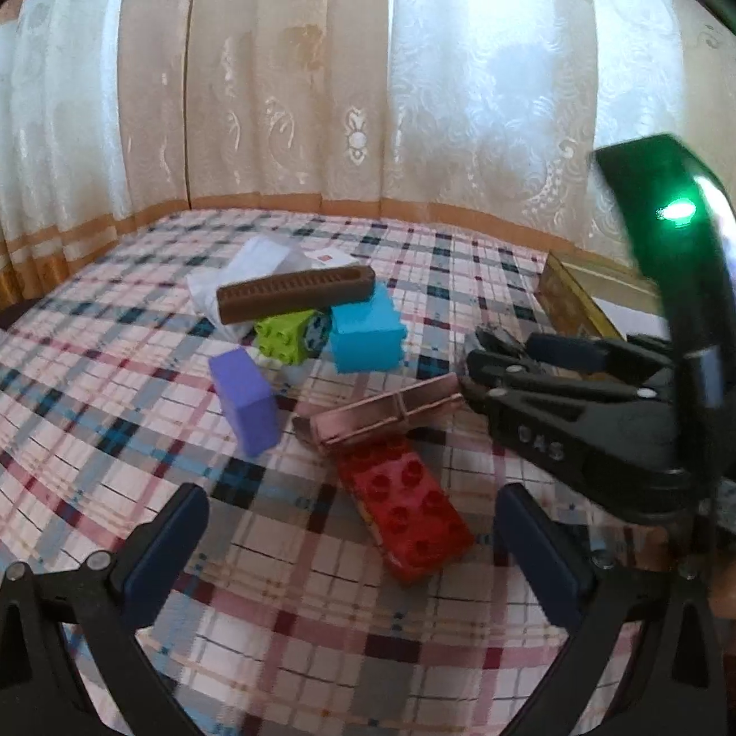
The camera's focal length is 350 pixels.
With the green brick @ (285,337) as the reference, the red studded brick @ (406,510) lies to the right in the picture.
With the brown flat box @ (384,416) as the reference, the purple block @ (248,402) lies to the left in the picture.
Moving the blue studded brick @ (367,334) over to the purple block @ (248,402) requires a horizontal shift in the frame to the left.
